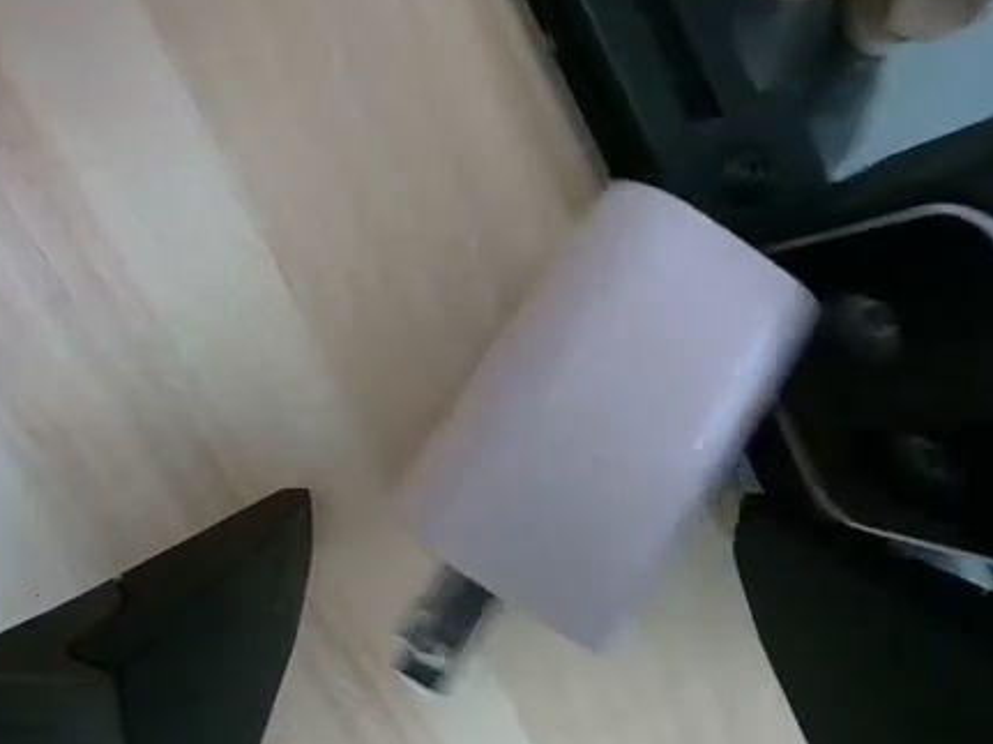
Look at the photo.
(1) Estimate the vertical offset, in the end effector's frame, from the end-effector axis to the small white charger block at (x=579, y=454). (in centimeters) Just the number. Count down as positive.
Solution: -1.7
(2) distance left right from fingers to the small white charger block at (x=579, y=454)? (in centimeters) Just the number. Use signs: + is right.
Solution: +0.6
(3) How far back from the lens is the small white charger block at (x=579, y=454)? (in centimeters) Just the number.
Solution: 9.1
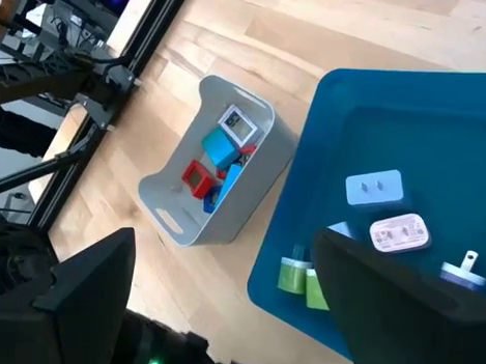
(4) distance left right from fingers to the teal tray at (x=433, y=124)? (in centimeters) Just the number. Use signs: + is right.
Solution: +21.9
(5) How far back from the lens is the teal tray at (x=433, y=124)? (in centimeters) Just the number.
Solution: 32.5
